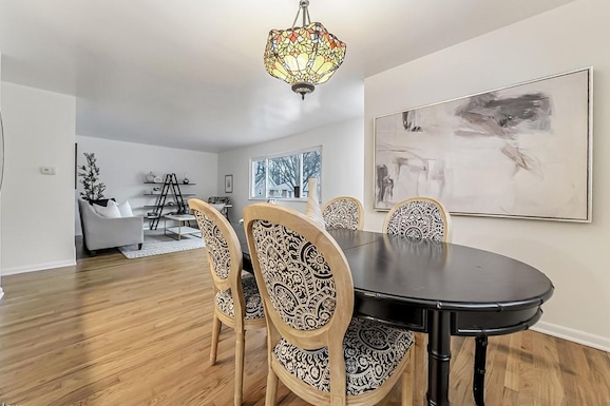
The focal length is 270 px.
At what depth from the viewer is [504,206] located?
79.8 inches

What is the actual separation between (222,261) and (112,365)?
3.13 feet

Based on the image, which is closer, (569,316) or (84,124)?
(569,316)

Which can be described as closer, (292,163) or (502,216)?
(502,216)

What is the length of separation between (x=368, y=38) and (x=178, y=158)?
6.56 m

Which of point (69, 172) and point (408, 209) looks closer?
point (408, 209)

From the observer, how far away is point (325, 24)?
1943mm

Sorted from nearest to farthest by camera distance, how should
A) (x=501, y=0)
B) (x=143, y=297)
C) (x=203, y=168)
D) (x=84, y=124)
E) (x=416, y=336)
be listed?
(x=416, y=336) → (x=501, y=0) → (x=143, y=297) → (x=84, y=124) → (x=203, y=168)

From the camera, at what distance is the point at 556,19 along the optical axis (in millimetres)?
1802

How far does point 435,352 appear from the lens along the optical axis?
2.63 feet

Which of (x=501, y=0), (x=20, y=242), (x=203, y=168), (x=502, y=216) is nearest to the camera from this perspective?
(x=501, y=0)

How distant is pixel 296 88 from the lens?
1505 mm

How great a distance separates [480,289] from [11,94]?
15.5 ft

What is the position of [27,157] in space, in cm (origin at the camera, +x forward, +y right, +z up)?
(307, -328, 54)

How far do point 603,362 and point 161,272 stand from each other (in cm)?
387

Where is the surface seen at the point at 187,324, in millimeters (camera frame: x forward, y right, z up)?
(2027, -894, -918)

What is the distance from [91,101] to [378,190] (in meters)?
4.00

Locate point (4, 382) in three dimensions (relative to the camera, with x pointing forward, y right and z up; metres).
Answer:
(1.37, -1.54, -0.92)

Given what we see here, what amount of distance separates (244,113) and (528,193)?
358 centimetres

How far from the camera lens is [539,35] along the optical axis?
6.13ft

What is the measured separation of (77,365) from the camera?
1.51m

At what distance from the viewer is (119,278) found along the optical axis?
2.99 meters

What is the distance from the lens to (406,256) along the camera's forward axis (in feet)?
4.02
